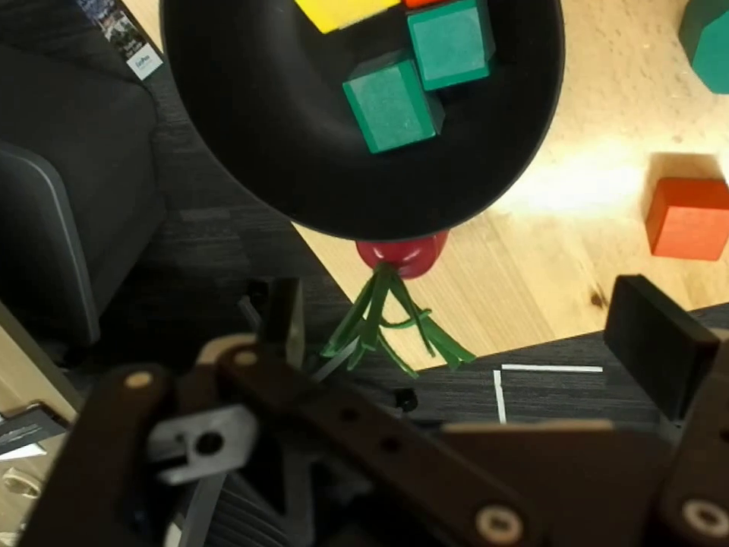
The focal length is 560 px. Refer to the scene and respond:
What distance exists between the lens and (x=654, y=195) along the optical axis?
0.301 m

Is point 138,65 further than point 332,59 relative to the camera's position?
Yes

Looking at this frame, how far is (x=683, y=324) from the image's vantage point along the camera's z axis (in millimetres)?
129

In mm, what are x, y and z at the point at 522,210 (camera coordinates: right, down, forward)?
(95, -38, 333)

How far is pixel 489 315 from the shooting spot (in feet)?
1.262

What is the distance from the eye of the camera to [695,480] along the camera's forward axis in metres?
0.072

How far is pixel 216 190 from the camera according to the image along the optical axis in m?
1.505

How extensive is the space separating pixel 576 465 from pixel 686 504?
0.063ft

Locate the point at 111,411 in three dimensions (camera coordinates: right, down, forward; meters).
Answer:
(-0.044, 0.024, 0.096)

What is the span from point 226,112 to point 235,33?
39mm

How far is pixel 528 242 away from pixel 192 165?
4.171ft

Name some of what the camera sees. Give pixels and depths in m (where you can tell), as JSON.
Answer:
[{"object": "orange-red block", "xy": [692, 219], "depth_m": 0.280}, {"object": "yellow block", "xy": [342, 8]}, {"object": "black bowl", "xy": [259, 128], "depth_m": 0.297}, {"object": "dark-red round toy", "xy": [403, 257], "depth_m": 0.314}]

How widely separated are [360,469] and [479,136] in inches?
9.18

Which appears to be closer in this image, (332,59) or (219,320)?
(332,59)

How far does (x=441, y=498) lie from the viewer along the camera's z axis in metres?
0.069

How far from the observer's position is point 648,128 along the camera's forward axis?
284mm

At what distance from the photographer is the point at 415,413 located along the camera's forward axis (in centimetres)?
195.1

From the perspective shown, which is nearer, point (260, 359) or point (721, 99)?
point (260, 359)
